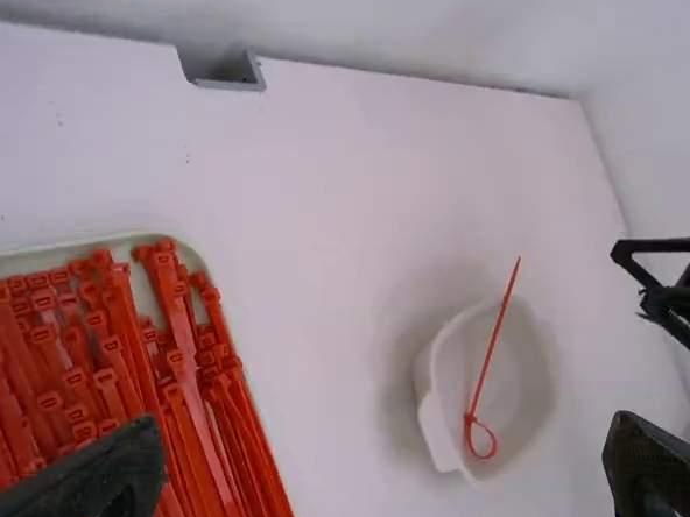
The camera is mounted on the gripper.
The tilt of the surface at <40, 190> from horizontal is 0 deg.
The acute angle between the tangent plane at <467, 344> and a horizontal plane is 1 deg.
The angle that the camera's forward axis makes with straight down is 42 deg.
